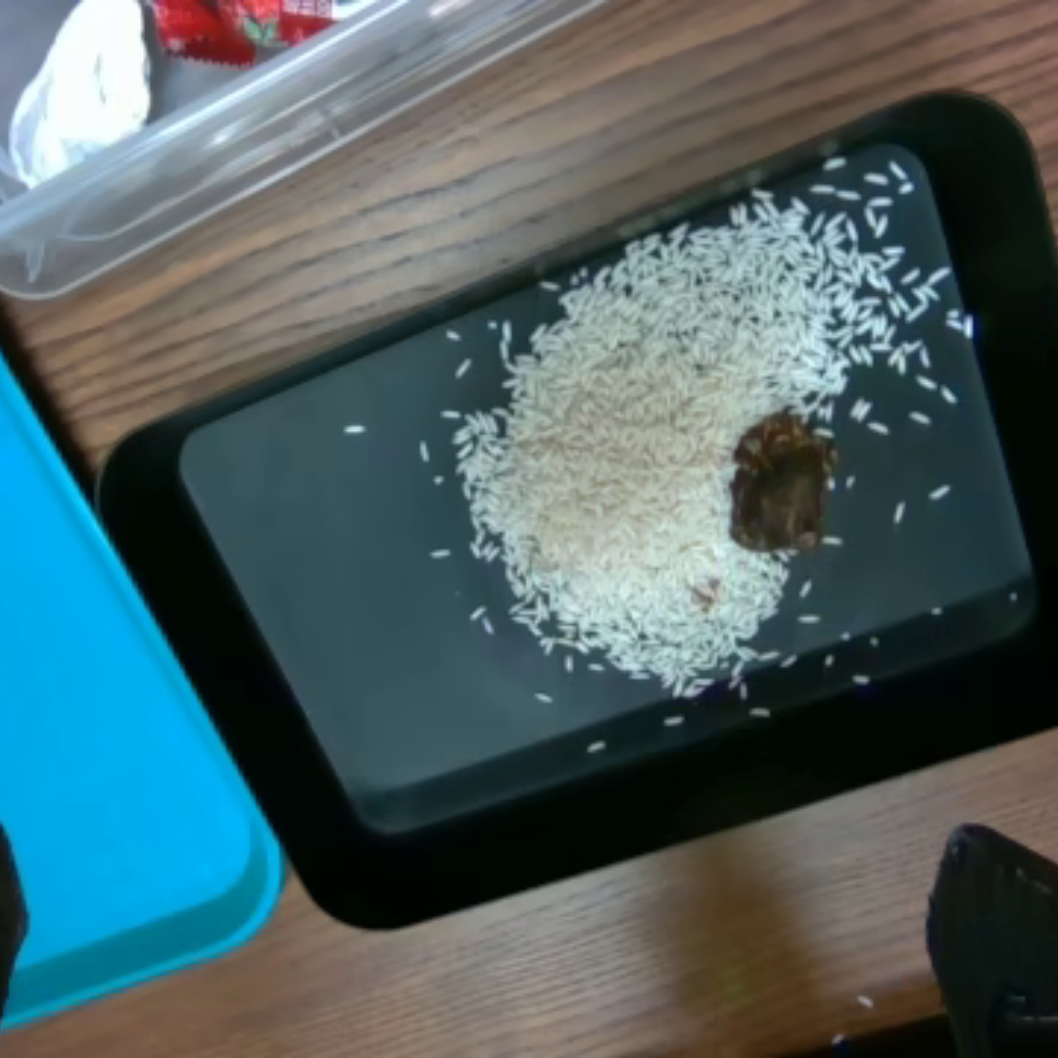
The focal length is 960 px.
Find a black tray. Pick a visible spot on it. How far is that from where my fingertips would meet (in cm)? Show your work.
Where the fingertips would meet: at (469, 875), depth ≈ 9.5 cm
Black tray: at (442, 794), depth ≈ 35.1 cm
Ahead = object depth − fingertip depth = 35.1 − 9.5 = 25.6 cm
Right of the fingertips ≈ -1.0 cm
Down from the fingertips ≈ 6.4 cm
Distance = √(ahead² + right² + down²) = √(25.6² + (-1.0)² + 6.4²) = 26.4 cm
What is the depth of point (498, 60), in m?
0.274
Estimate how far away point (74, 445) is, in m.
0.318
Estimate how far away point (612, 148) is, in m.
0.280
